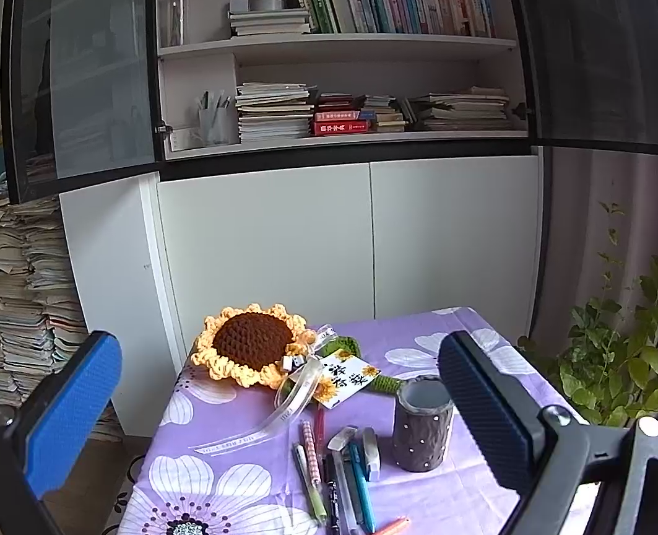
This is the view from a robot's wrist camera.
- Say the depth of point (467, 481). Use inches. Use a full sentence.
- In this image, the depth of point (467, 481) is roughly 14.5 inches.
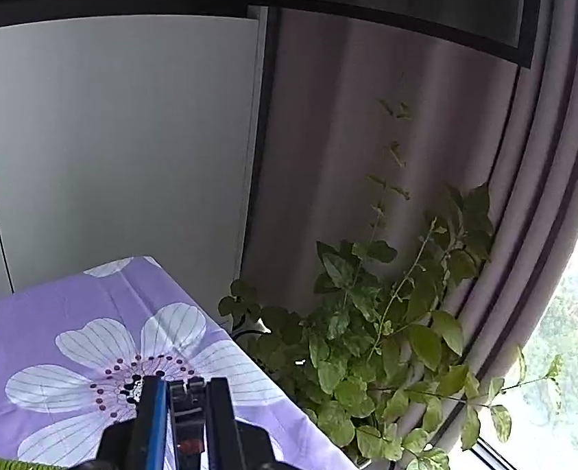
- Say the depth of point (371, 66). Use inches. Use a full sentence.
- In this image, the depth of point (371, 66) is roughly 27.6 inches.
